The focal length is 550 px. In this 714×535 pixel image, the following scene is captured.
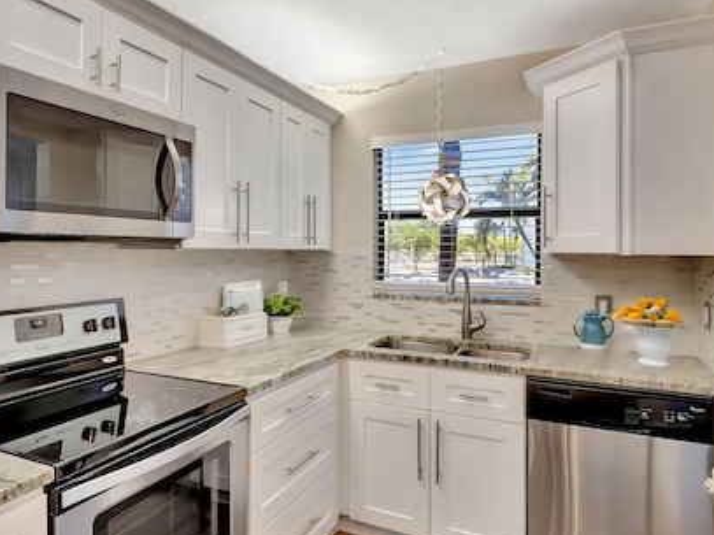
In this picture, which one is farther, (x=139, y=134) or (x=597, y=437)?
(x=597, y=437)

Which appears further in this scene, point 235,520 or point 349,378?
point 349,378

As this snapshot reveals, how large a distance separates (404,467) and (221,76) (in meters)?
1.92

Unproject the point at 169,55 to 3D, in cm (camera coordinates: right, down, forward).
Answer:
(-70, -79, 193)

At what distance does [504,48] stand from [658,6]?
2.22ft

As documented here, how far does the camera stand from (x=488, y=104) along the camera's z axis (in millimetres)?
3123

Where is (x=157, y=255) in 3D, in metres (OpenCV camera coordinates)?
(-0.90, -0.06, 2.37)

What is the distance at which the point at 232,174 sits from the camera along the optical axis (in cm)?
239

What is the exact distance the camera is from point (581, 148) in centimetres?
255

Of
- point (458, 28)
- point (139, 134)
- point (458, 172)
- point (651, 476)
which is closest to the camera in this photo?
point (139, 134)

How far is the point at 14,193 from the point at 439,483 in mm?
2066

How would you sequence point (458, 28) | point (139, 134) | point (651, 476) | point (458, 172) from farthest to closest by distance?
point (458, 172) > point (458, 28) > point (651, 476) > point (139, 134)

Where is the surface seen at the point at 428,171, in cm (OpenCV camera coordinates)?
(41, -58, 332)

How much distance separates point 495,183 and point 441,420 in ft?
4.54

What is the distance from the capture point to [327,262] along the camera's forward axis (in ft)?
11.4

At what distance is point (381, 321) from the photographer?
11.0ft

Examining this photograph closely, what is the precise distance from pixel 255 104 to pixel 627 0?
65.1 inches

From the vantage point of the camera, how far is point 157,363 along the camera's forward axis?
2236 mm

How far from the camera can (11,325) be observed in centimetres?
163

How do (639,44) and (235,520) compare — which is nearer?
(235,520)

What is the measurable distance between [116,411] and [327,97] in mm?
2485

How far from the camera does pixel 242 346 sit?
2.68 meters

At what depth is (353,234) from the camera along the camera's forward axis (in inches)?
135
